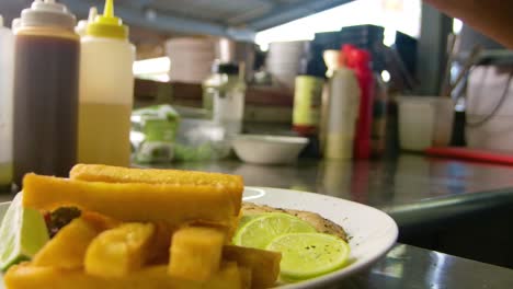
The real width of the clear plastic bottle at column 341, row 113 is roughly 0.05 metres.
The estimated depth of the red bottle at column 365, row 97 from the camera is 1.36 metres.
The 3D distance between the clear plastic bottle at column 341, row 113 and the red bottle at column 365, row 97 comes to 0.07 metres.
